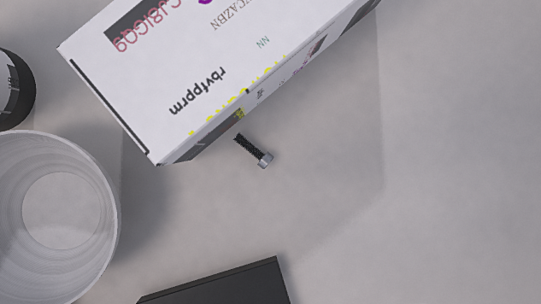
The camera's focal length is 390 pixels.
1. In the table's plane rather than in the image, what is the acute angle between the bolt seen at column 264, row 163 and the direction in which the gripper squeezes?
42 deg
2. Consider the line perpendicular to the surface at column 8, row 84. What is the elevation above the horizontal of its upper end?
0 deg
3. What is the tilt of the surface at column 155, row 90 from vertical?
90 deg
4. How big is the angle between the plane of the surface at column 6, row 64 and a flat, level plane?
90 deg
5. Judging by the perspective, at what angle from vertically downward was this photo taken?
1 deg
